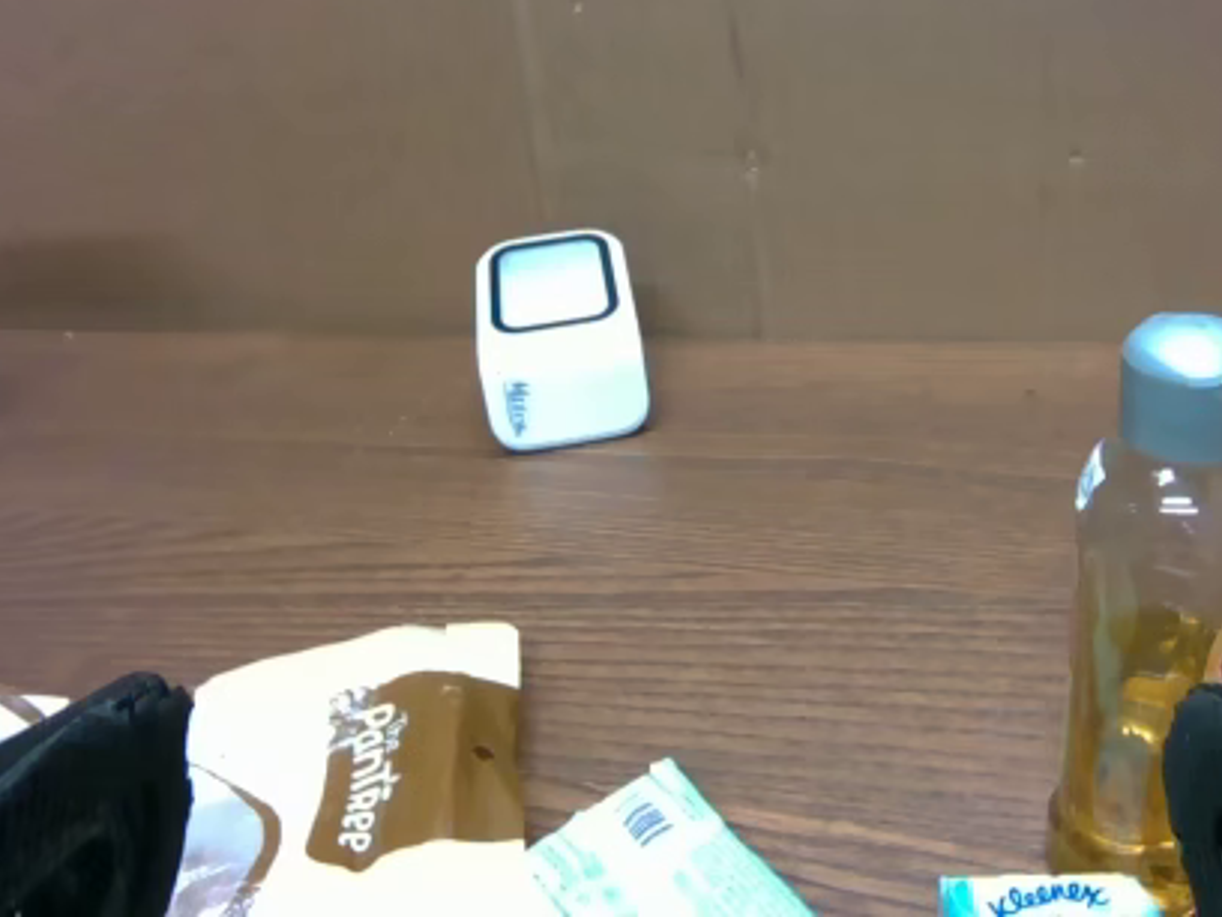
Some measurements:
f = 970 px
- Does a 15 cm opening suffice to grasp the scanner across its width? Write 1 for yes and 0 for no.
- 1
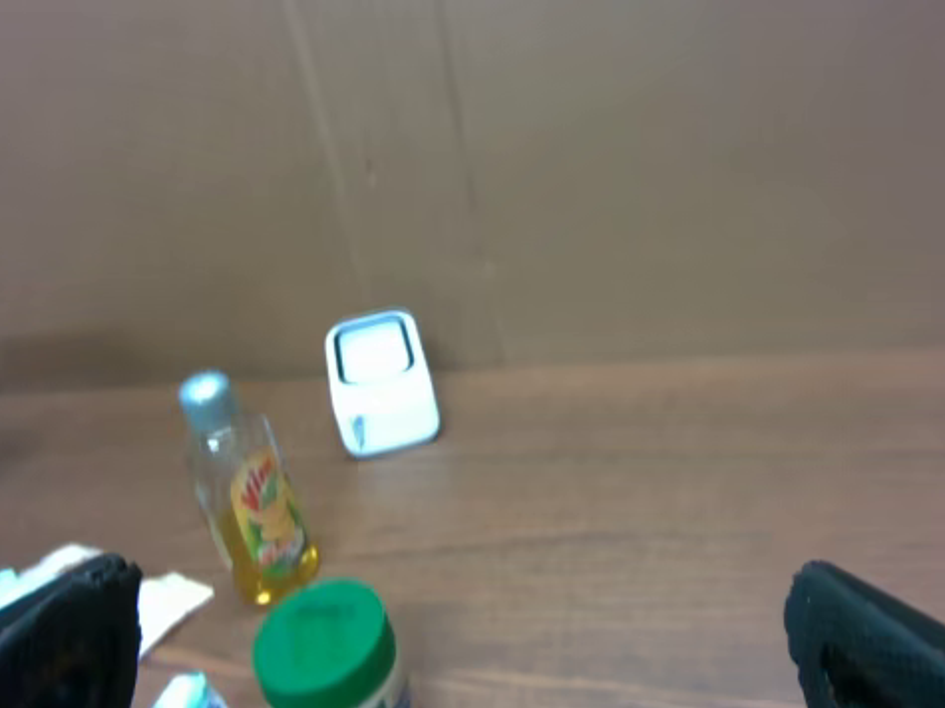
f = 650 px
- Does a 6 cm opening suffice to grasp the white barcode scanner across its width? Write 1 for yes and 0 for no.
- 0
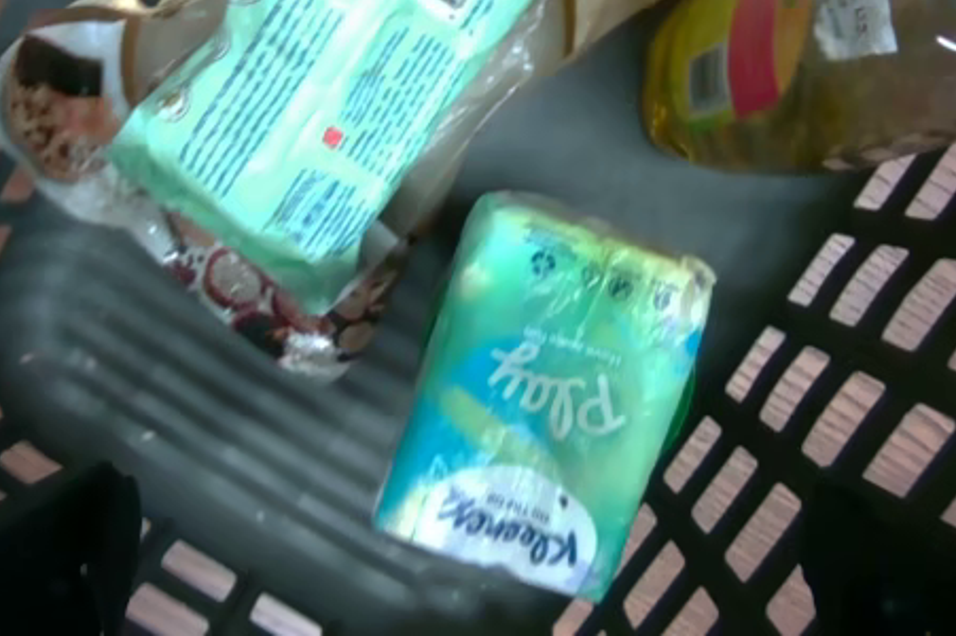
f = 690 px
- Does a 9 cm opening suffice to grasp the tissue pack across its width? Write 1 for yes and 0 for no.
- 1
